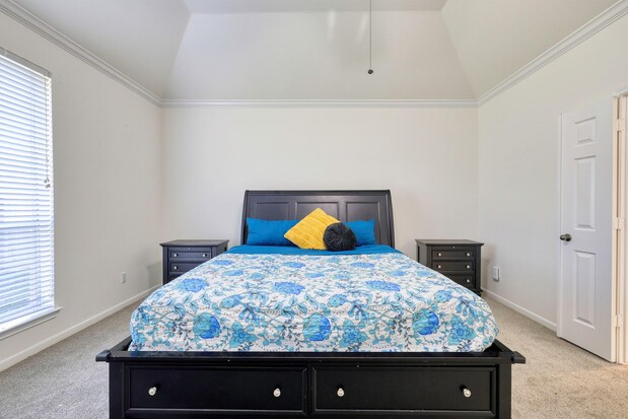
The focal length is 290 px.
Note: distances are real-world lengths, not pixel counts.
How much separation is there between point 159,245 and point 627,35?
518 cm

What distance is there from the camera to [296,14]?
3364 millimetres

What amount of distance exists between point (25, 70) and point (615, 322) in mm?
5195

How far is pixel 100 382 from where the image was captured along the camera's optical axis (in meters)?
2.04

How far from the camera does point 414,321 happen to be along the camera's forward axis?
156 centimetres

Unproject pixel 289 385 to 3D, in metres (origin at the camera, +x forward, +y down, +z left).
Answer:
(1.53, 0.94, 0.13)

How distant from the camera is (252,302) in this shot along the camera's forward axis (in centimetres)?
159

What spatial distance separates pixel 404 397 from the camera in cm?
151

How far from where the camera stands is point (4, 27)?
2.22m

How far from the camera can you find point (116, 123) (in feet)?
11.1

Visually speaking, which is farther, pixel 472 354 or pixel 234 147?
pixel 234 147

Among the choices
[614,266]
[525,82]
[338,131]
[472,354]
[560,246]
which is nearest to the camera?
[472,354]

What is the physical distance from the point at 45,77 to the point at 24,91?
0.83 ft

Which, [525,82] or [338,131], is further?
[338,131]

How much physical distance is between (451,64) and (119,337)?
490 centimetres

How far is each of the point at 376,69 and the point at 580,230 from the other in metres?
2.84

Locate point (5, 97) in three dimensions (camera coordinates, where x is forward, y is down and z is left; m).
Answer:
(2.24, -0.86, 2.38)

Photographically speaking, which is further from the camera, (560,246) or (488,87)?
(488,87)

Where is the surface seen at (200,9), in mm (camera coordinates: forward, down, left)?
(3341, -2303, 1309)

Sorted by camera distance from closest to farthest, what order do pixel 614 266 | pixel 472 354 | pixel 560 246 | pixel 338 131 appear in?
pixel 472 354, pixel 614 266, pixel 560 246, pixel 338 131

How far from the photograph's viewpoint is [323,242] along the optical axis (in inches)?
130

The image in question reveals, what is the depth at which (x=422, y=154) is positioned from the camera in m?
4.19

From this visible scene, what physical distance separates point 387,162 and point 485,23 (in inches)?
74.4
